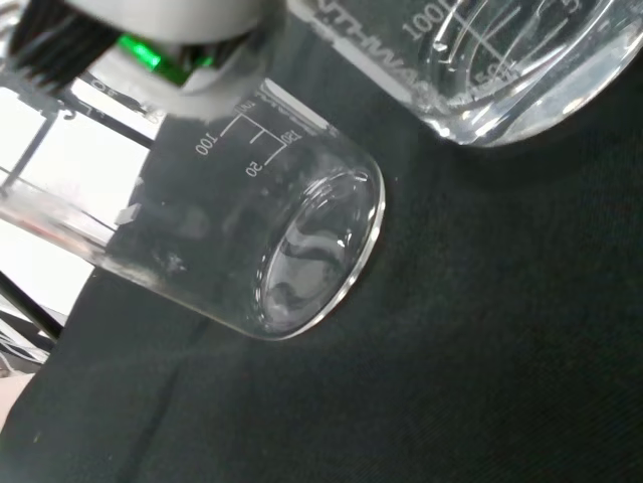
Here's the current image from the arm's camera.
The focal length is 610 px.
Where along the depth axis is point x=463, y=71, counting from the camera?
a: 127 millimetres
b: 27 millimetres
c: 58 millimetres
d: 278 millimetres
a
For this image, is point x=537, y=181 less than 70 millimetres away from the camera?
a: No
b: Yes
a
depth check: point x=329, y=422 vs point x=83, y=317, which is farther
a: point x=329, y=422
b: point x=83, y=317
b
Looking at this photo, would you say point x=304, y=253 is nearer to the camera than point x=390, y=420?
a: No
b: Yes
a
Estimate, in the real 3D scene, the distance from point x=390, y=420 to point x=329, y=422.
20 millimetres
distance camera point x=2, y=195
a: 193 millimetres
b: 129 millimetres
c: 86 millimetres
b
